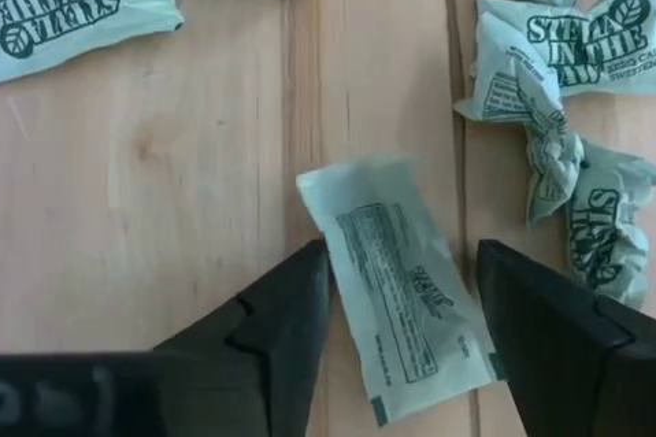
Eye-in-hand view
[request] Determine the left-right offset of the pale packet @ <516, 92> from the fingertips. Report lengths in cm.
[reply] 2.3 cm right
[request] How much distance separates the camera from the pale packet @ <516, 92> in cm?
[reply] 10.0 cm
[request] How far are the gripper fingertips from the green packet @ <33, 10> in cm?
[reply] 11.1 cm
[request] In the gripper's frame of reference, is the pale packet @ <516, 92> up or down from the jaws' axis, and how much in cm?
[reply] 4.1 cm up
